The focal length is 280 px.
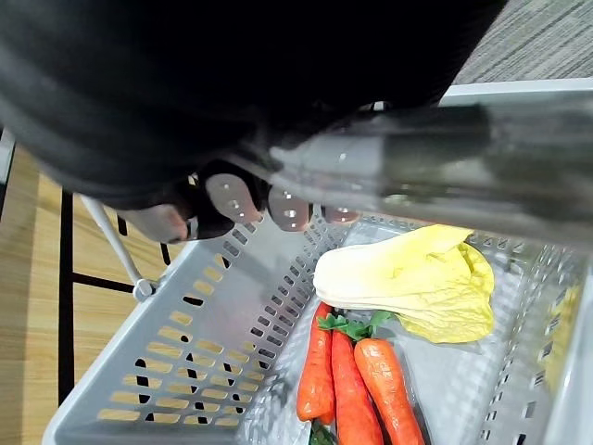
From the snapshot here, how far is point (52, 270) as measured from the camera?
1.381 feet

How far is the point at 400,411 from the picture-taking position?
0.237 meters

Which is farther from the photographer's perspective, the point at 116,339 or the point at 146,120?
the point at 116,339

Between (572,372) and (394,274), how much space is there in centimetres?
16.7

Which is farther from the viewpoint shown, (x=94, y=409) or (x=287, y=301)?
(x=287, y=301)

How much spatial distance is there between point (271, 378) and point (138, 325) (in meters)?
0.157

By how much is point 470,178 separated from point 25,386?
1.472ft

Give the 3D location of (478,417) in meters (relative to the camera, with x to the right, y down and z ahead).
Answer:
(0.152, 0.149, 0.224)

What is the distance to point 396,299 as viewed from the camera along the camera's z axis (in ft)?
0.865

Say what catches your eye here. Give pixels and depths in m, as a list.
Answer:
- yellow cabbage leaf [417, 283]: 0.254 m

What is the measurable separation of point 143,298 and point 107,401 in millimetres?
76

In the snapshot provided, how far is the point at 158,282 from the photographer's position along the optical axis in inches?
8.76

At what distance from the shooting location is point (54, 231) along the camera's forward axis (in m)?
0.468

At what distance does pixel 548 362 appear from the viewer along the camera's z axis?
134 mm

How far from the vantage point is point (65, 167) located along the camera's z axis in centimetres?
6.1

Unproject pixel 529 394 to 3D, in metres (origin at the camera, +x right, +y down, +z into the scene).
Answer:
(0.128, 0.087, 0.147)

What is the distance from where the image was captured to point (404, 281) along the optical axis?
0.851 feet

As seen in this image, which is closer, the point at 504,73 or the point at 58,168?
the point at 58,168
